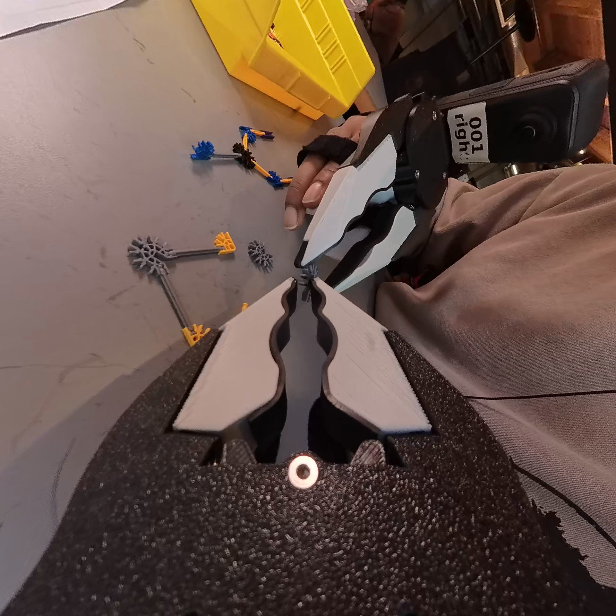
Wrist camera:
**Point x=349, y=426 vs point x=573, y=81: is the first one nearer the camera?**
yes

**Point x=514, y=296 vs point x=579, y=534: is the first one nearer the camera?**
no

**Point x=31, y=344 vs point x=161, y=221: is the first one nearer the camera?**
yes

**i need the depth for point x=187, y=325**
137 mm

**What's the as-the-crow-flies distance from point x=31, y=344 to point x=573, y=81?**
262 mm

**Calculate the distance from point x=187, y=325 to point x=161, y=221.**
64 mm

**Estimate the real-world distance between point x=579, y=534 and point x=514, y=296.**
163 mm

